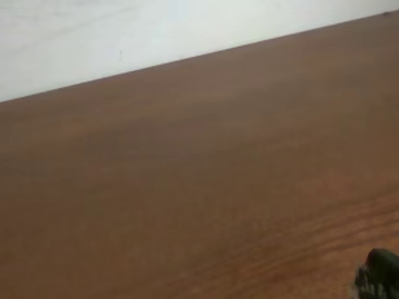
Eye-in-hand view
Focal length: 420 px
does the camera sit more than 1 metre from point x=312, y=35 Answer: no
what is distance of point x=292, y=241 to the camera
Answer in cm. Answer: approximately 33.3 centimetres
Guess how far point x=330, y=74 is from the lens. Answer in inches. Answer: approximately 22.4 inches
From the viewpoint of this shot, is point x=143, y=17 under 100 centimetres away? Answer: yes
